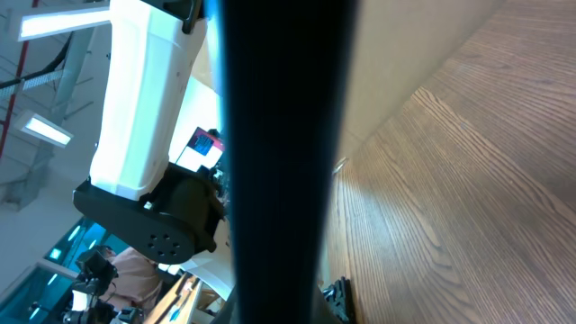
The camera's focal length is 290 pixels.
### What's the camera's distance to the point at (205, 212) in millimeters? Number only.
335

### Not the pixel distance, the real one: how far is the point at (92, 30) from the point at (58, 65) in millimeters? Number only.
461

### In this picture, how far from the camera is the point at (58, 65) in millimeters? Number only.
2708

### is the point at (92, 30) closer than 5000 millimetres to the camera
Yep

